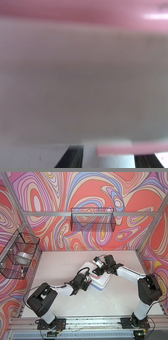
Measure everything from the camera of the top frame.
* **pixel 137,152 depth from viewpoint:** 0.07 m.
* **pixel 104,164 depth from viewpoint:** 0.12 m.
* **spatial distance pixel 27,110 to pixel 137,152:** 0.13 m.
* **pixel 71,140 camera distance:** 0.13 m.
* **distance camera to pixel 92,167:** 0.12 m.
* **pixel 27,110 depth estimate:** 0.15 m.
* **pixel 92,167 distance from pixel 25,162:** 0.07 m.
